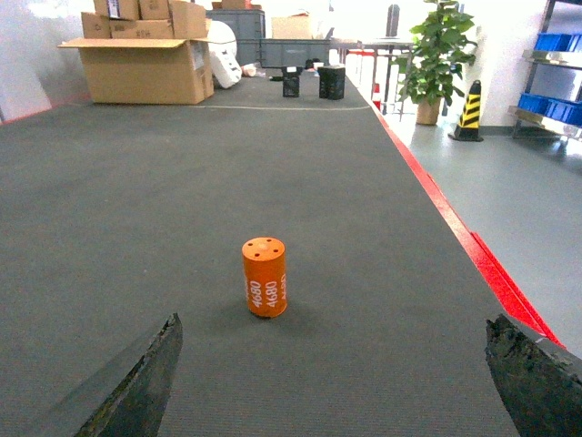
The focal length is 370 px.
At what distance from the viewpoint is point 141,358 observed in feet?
0.259

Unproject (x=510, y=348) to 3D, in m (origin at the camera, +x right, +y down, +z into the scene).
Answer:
(0.051, 0.029, 0.087)

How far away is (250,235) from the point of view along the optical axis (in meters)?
0.553

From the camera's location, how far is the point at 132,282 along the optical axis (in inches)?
17.79

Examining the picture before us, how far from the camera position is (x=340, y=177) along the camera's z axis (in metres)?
0.778

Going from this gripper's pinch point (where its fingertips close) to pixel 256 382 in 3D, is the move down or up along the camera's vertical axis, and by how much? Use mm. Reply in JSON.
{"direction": "down", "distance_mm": 116}

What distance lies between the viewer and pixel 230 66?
1.922 m

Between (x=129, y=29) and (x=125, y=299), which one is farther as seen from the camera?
(x=129, y=29)

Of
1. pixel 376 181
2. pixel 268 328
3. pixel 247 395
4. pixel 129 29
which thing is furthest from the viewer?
pixel 129 29

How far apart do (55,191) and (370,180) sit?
631 millimetres

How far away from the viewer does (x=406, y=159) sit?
884 mm

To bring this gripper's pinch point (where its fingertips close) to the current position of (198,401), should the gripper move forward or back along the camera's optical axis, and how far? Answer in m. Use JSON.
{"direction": "forward", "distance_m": 0.208}

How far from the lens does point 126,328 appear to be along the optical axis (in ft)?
1.256

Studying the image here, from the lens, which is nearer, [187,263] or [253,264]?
[253,264]

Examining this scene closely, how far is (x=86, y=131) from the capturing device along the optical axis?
1.113m

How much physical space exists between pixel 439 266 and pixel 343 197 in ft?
0.832

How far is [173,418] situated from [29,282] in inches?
11.53

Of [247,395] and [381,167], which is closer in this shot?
[247,395]

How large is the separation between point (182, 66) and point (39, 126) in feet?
1.802

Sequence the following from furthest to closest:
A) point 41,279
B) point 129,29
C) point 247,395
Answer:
point 129,29, point 41,279, point 247,395

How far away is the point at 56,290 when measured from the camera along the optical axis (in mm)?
437

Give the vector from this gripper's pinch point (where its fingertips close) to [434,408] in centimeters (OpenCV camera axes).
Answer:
(10.6, 12.9, 20.2)

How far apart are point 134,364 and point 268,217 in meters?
0.535

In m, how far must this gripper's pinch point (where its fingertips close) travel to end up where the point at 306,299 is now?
0.327

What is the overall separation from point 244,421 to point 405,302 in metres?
0.221

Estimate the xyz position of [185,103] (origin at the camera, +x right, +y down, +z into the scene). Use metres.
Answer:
(-0.455, -0.512, 1.489)

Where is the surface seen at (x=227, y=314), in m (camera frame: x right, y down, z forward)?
(-0.076, 0.096, 0.400)
